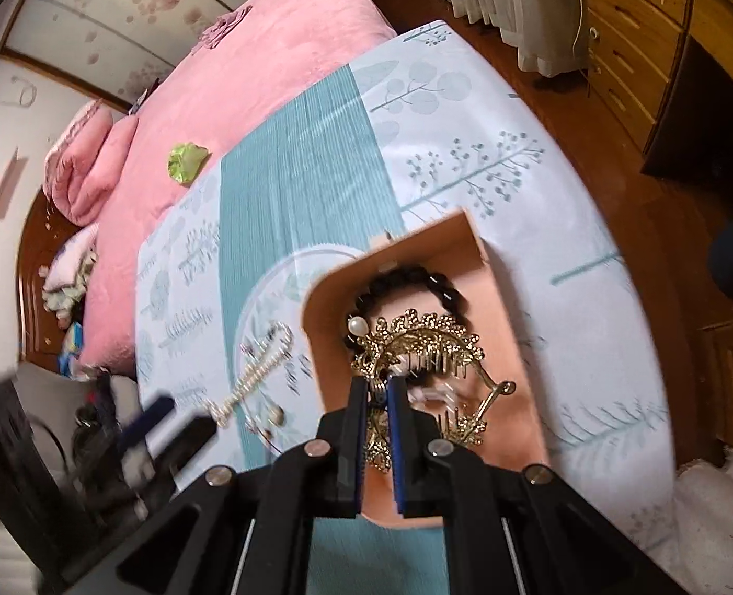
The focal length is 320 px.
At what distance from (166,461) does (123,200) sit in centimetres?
149.0

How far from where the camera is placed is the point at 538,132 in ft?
0.675

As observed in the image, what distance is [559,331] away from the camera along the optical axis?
181mm

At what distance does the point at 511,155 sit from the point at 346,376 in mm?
213

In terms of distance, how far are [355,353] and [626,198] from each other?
36.40 inches

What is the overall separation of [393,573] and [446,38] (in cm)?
53.7

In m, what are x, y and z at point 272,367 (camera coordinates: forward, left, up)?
(0.292, 0.091, -0.067)

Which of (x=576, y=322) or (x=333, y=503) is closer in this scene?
(x=333, y=503)

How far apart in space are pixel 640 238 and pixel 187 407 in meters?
1.079

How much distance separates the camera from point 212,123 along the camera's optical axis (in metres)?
0.746

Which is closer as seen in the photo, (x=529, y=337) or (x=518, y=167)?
(x=529, y=337)

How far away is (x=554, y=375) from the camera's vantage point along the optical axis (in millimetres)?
177

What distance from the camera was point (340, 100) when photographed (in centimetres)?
31.7

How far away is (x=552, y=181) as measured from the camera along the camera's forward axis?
0.645 feet

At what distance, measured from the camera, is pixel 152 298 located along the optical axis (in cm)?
45.9

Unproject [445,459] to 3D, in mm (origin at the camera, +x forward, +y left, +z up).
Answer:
(73, -20, -42)

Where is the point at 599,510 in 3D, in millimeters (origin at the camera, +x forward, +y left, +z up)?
(138, -159, -147)

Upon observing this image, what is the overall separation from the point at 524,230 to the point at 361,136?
185 mm

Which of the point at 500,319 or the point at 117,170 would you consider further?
the point at 117,170

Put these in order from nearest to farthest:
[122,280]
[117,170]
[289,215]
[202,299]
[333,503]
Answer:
[333,503], [289,215], [202,299], [122,280], [117,170]

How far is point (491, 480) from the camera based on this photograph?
69 mm

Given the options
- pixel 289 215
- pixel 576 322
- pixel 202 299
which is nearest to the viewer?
pixel 576 322

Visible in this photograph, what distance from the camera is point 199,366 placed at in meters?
0.353
